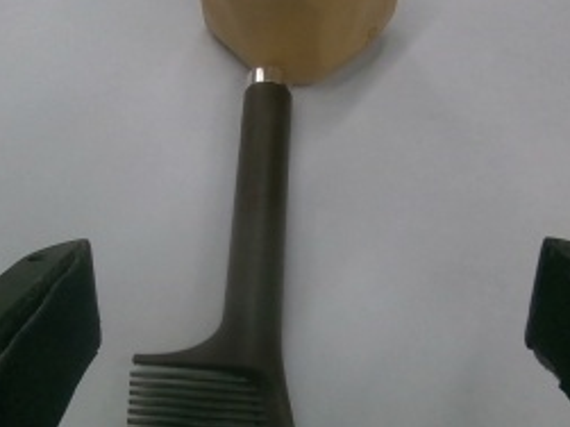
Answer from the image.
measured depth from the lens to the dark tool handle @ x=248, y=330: 14.9 cm
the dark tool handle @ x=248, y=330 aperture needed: 1.7 cm
